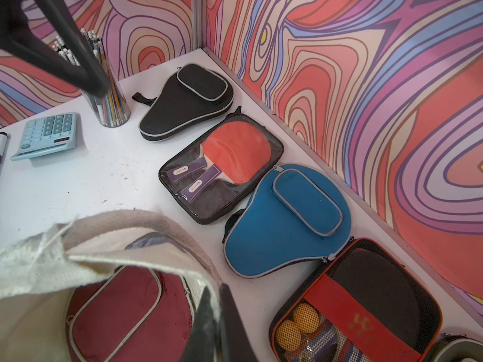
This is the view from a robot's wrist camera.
- Does the width of the blue case seen at x=292, y=227 exceed 10 cm?
- yep
- Give an estimate of the distance between the marker seen at x=2, y=137 and the blue case seen at x=292, y=227. Tell me briefly.
- Best guess: 69.9 cm.
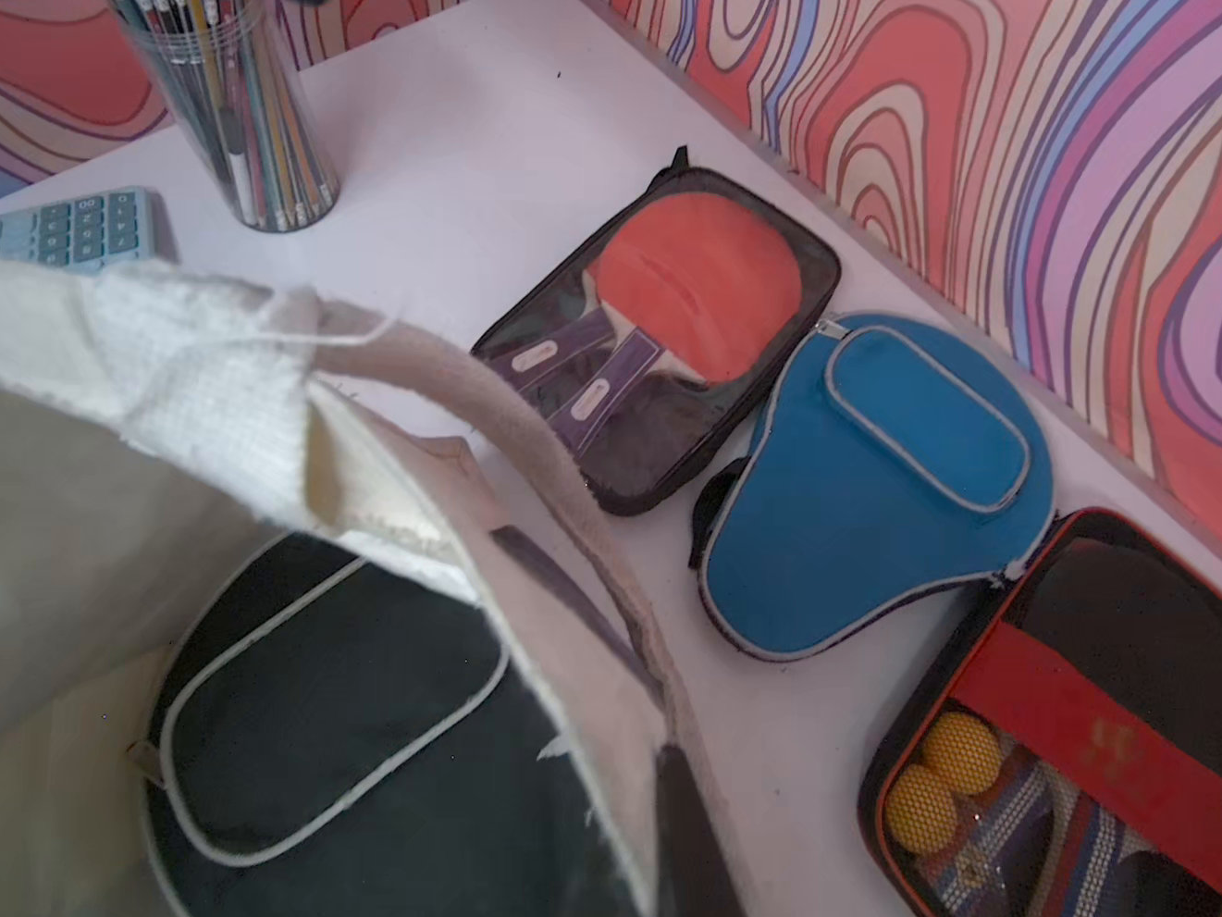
- Give an estimate of the distance between the blue case seen at x=891, y=501 and the blue calculator seen at x=95, y=230. Tell me briefly.
- Best guess: 58.7 cm.
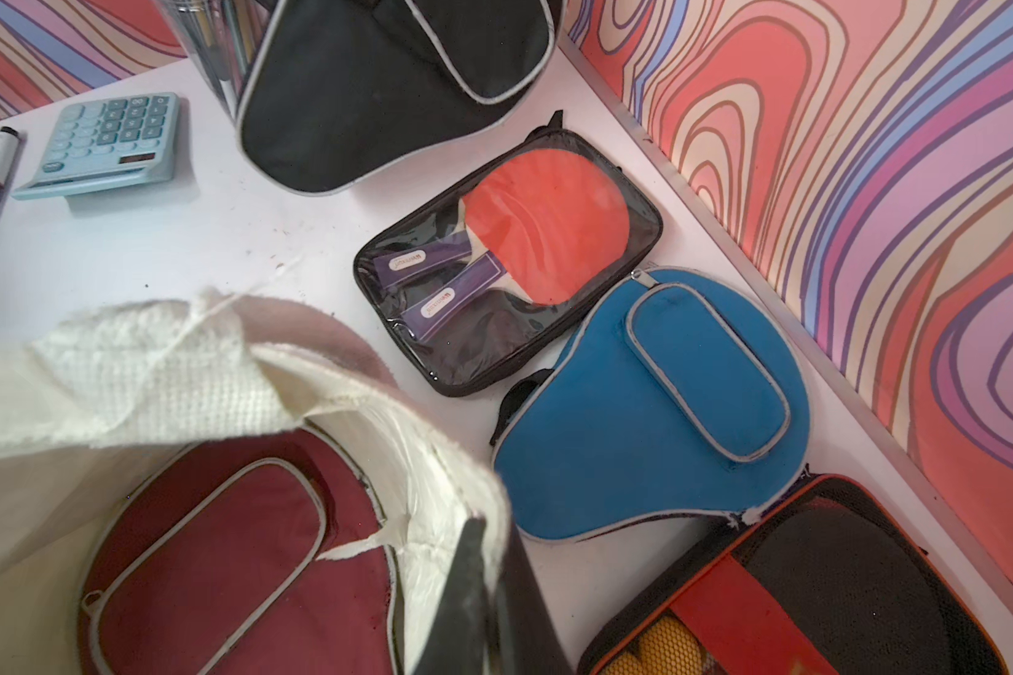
- Give an estimate of the distance between the blue case seen at x=663, y=425 and the blue calculator seen at x=110, y=148. Tell me briefly.
- Best guess: 58.7 cm.
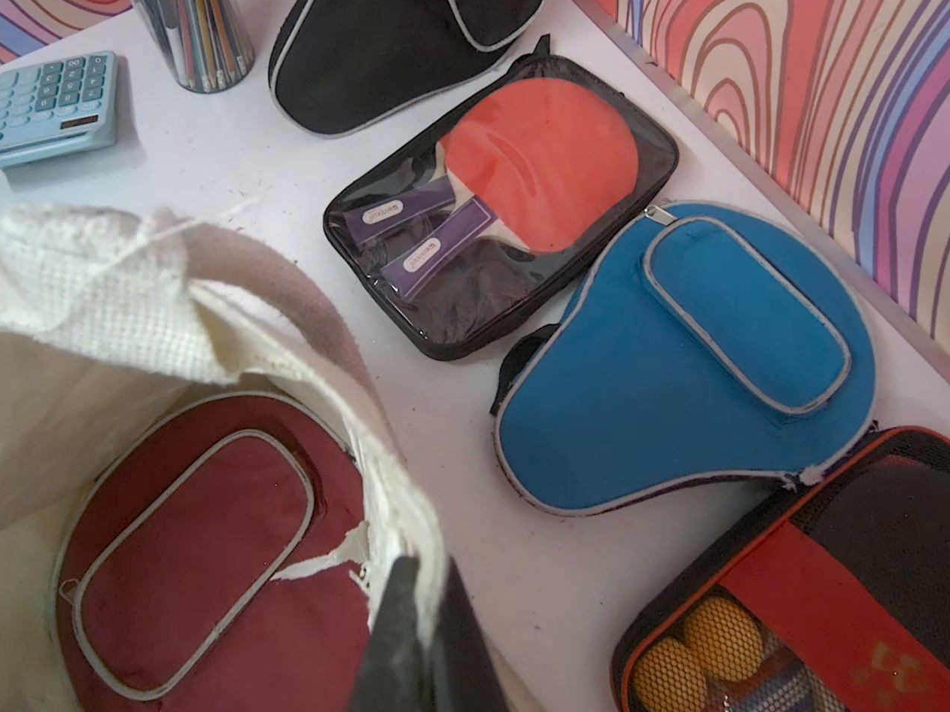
- Give an estimate of the distance between the blue calculator seen at x=50, y=116 and the blue case seen at x=702, y=373. Tell me briefly.
- Best guess: 58.9 cm.
